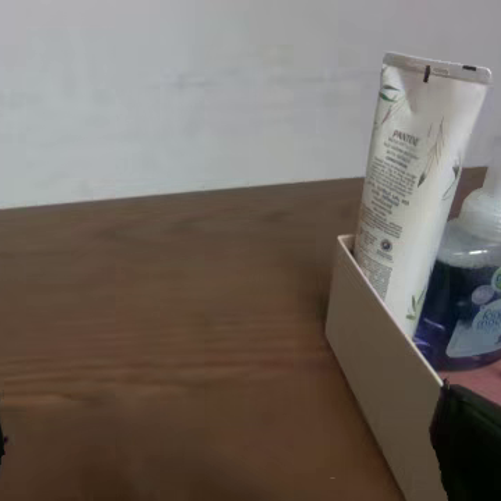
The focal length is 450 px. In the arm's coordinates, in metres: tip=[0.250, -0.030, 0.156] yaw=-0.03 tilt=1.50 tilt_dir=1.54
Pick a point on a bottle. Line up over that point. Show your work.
Bottle: pixel (493, 252)
Going straight down, the gripper lands: below the picture
Gap right in the picture ≈ 0.177 m
Gap up in the picture ≈ 0.173 m
Picture right, in the arm's axes = (cos(yaw), sin(yaw)) = (cos(-0.03), sin(-0.03)) = (1.000, -0.030)
Picture up, in the arm's axes = (-sin(yaw), cos(yaw)) = (0.030, 1.000)
Move = gap right × picture right + gap up × picture up = 0.177 × (1.000, -0.030) + 0.173 × (0.030, 1.000) = (0.182, 0.168) m
Target = tip + move = (0.250, -0.030) + (0.182, 0.168) = (0.432, 0.138) m
Length of the move = √(0.182² + 0.168²) = 0.248 m
Lined up to begin with (within 0.02 m)? 0.248 ≥ 0.02, so no
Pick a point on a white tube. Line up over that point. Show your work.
White tube: pixel (432, 95)
Going straight down, the gripper lands: below the picture
Gap right in the picture ≈ 0.118 m
Gap up in the picture ≈ 0.178 m
Picture right, in the arm's axes = (cos(yaw), sin(yaw)) = (cos(-0.03), sin(-0.03)) = (1.000, -0.030)
Picture up, in the arm's axes = (-sin(yaw), cos(yaw)) = (0.030, 1.000)
Move = gap right × picture right + gap up × picture up = 0.118 × (1.000, -0.030) + 0.178 × (0.030, 1.000) = (0.123, 0.174) m
Target = tip + move = (0.250, -0.030) + (0.123, 0.174) = (0.373, 0.144) m
Length of the move = √(0.123² + 0.174²) = 0.213 m
Lined up to begin with (within 0.02 m)? 0.213 ≥ 0.02, so no
